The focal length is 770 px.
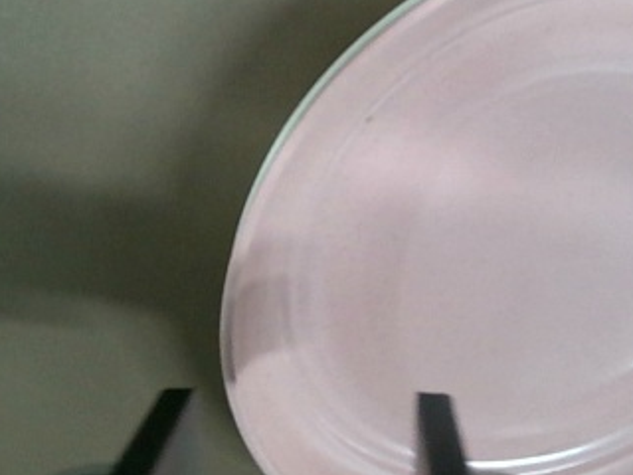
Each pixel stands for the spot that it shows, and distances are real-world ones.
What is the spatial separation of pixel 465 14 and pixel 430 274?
74mm

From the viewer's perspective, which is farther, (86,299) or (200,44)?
(86,299)

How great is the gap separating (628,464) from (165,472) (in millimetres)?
166

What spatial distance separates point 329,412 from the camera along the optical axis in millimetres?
221

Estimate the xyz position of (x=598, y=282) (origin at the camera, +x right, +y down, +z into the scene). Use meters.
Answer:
(0.083, 0.013, 0.224)

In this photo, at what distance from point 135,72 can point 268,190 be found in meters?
0.046

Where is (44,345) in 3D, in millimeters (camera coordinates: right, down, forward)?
(-75, 29, 218)

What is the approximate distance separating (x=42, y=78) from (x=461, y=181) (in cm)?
10.9

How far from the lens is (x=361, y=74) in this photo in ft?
0.557

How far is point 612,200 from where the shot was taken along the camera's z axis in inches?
8.36

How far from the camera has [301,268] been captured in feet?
0.649

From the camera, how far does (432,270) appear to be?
212 mm

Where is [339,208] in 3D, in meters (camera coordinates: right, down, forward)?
(0.006, -0.007, 0.193)

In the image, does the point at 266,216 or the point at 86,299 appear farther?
the point at 86,299

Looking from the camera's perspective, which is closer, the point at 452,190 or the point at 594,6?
the point at 594,6

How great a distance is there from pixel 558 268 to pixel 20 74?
0.502ft

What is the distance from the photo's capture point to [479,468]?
243mm

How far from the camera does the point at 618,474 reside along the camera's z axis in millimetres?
246

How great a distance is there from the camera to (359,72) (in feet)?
0.552

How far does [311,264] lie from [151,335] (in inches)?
2.14

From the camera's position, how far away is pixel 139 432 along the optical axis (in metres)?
0.144
